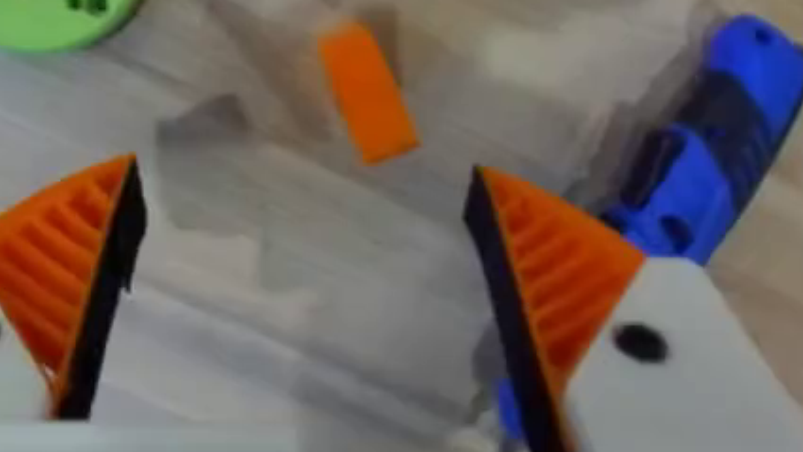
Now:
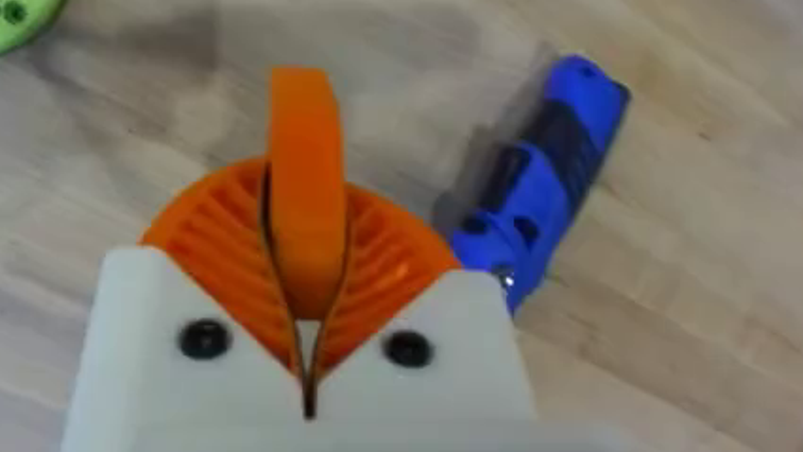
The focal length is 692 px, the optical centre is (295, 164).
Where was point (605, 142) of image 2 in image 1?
[784, 123]
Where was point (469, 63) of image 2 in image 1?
[607, 30]
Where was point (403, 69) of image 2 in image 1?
[525, 40]
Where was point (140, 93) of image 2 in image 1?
[230, 81]
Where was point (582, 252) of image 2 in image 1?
[750, 248]
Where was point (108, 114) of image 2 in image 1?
[197, 105]
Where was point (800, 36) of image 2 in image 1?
out of view
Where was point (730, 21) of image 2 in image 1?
out of view
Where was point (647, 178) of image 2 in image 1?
out of view
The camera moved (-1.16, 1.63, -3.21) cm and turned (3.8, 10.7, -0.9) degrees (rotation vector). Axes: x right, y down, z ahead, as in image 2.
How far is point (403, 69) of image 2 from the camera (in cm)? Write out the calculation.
In image 1: (525, 40)
Lens distortion: small
With the camera's turn undone = (525, 40) rotated by (-3.8, -10.7, 0.9) degrees = (388, 94)
Shift in y = 94 - 69 = 25 px
Pixels from centre = 94 - 164 = -70 px
Depth = (focal length * move down - pixels from centre * move ahead) / shift = (692 * 1.63 - (-70) * (-3.21)) / 25 = (1127.96 - 224.7) / 25 = 903.26 / 25 = 36.1 cm
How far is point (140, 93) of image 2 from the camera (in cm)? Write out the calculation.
In image 1: (230, 81)
Lens distortion: small
With the camera's turn undone = (230, 81) rotated by (-3.8, -10.7, 0.9) degrees = (97, 123)
Shift in x = 97 - 140 = -43 px
Pixels from centre = 97 - 295 = -198 px
Depth = (focal length * move right - pixels from centre * move ahead) / shift = (692 * (-1.16) - (-198) * (-3.21)) / (-43) = (-802.72 - 635.58) / (-43) = -1438.3 / (-43) = 33.4 cm
